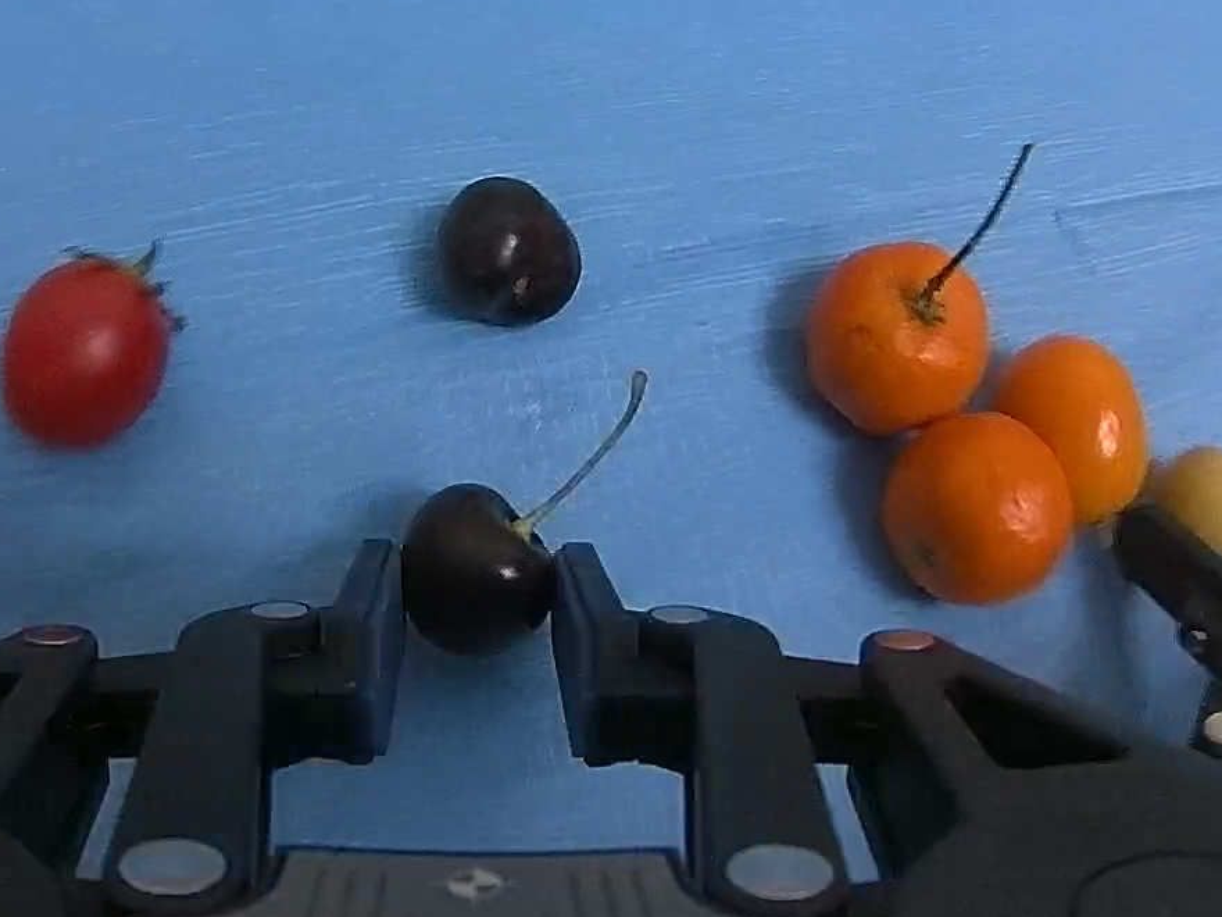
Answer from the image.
As the camera sees it, on which side, left or right, is the red cherry tomato at <90, 325> free to be touched without a sideways swipe also catching the pale yellow fruit at <1201, 489>?
A: right B: left
B
Sweeping a sheet leftward across the whole view, which ends up covered first: the dark cherry at <507, 245> or the red cherry tomato at <90, 325>?
A: the dark cherry B: the red cherry tomato
A
Panning which way, left or right, would be a mistake if you want the pale yellow fruit at <1201, 489> centred in the shot?
A: left B: right
A
